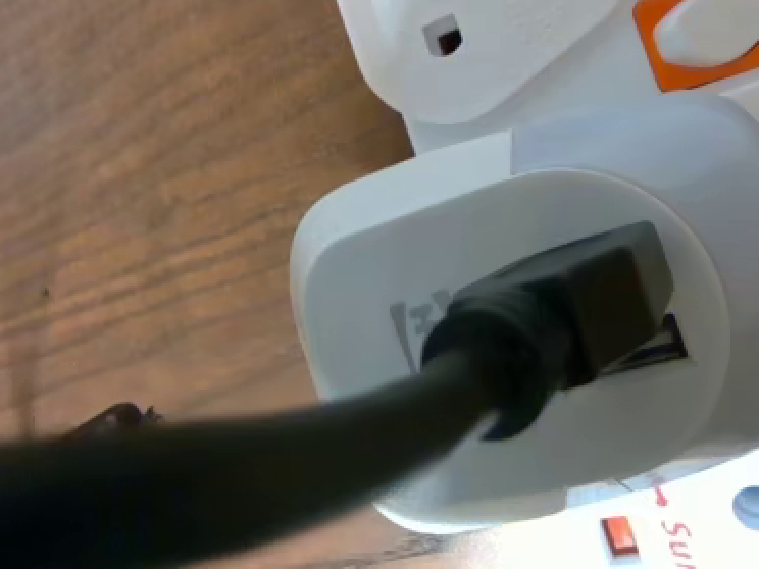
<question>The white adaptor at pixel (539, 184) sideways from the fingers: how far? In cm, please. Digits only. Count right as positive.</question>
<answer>+1</answer>
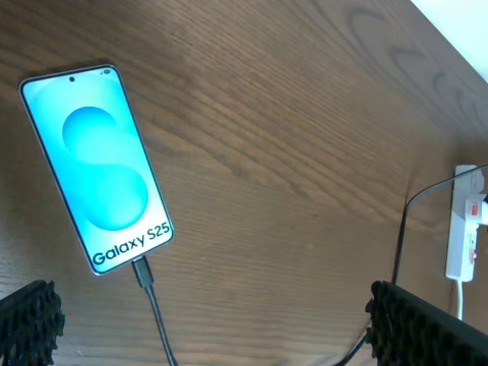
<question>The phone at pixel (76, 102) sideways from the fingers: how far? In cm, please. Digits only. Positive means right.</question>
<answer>-10</answer>
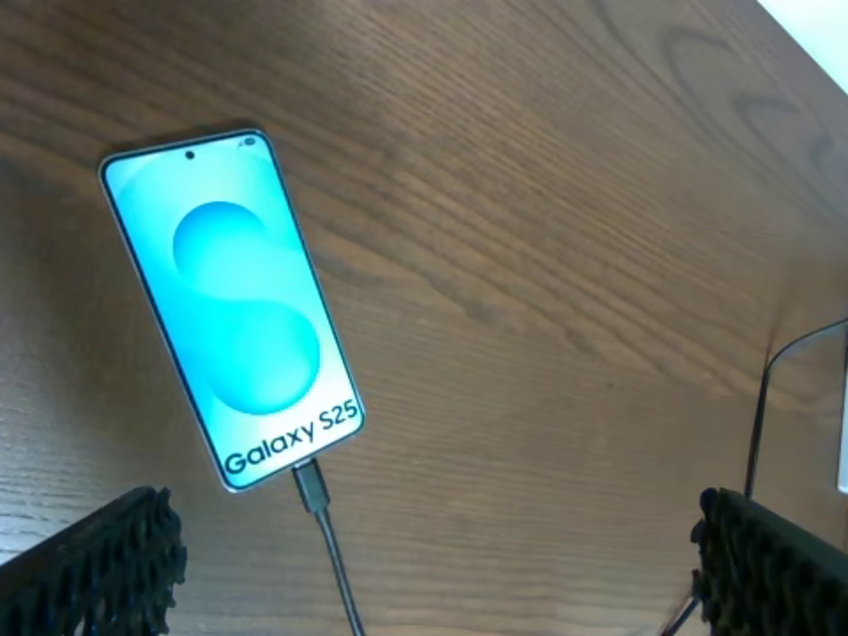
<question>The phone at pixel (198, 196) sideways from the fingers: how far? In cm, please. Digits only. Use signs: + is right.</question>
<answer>-10</answer>
